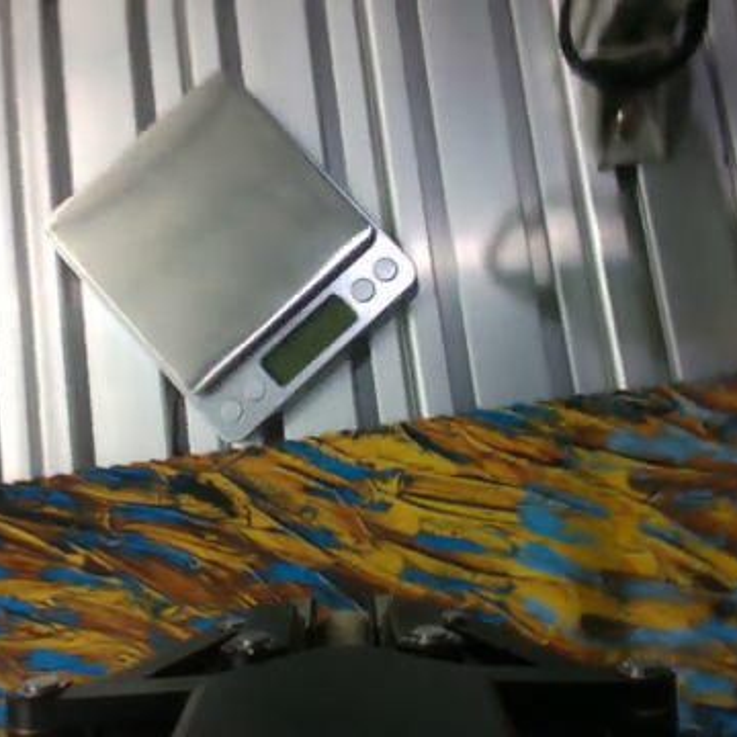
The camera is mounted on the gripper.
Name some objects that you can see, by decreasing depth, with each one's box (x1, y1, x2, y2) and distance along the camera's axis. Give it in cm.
silver digital scale: [49, 78, 416, 440]; 37.2 cm
metal latch: [559, 0, 710, 170]; 34.7 cm

